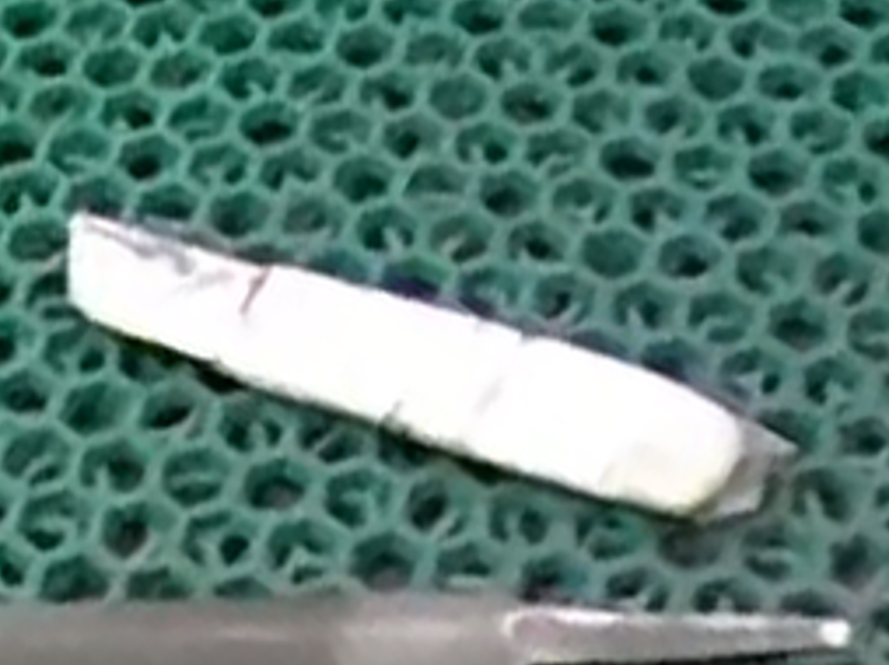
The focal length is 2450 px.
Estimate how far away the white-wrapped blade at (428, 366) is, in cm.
36.1
